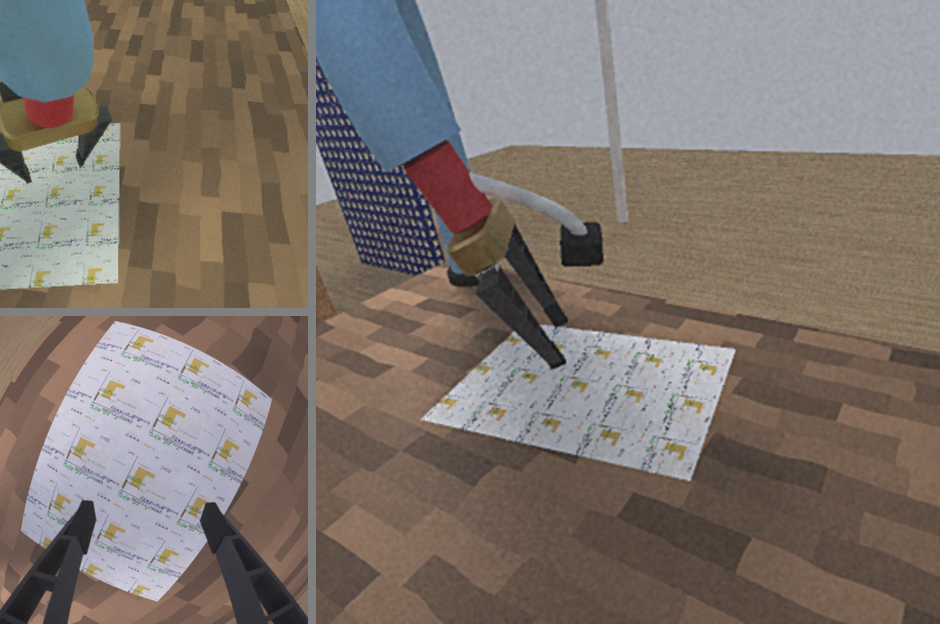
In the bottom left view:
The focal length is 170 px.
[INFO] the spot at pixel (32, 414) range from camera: 15 centimetres
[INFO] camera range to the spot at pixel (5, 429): 15 centimetres
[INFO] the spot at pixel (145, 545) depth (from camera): 16 centimetres
